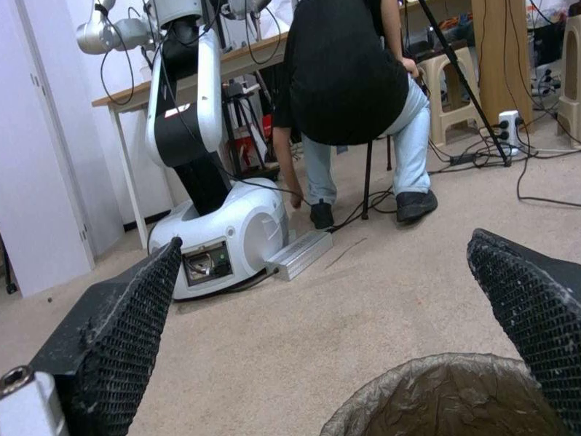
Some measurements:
Along the camera's viewing axis, the point at 461,298 is 834 mm out.
Looking through the camera, the point at 354,173 is about 2043 mm away.
The depth of the point at 414,171 is 1308 mm.
Seen from the camera, the point at 323,54 lies at a depth of 1243 mm.
The direct distance between the point at 158,123 and the point at 354,173 works out to 1186 mm.
The point at 533,195 is at a depth of 1167 mm.
